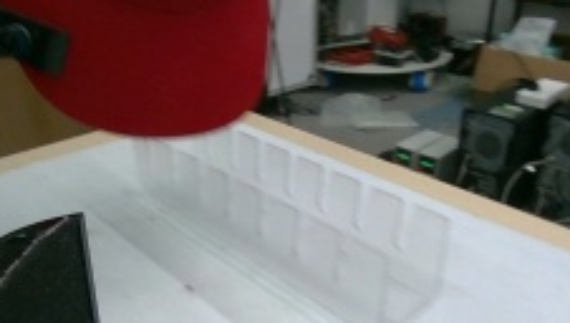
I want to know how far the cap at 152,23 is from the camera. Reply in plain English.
Its depth is about 30.1cm.
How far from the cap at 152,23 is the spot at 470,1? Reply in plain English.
Looks like 348.9cm.
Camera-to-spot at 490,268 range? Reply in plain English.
Close to 41.0cm.
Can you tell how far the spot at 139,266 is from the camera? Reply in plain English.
Around 42.2cm.
